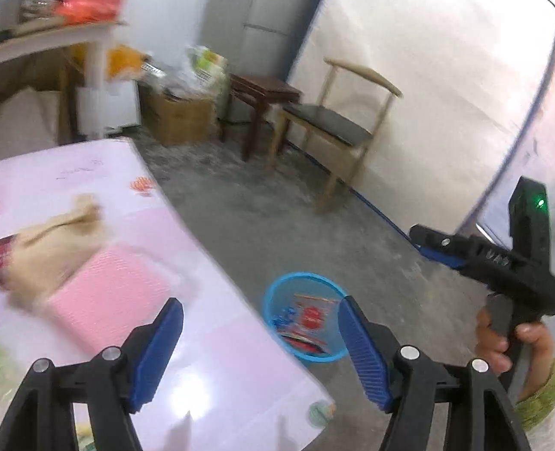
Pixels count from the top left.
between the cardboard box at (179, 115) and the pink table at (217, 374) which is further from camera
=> The more distant is the cardboard box.
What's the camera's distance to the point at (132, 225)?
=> 31 cm.
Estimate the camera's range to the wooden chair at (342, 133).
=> 107 cm or so.
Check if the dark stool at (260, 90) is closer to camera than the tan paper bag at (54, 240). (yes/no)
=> no
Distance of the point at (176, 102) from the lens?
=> Looks like 120 cm.
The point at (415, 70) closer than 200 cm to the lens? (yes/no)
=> yes
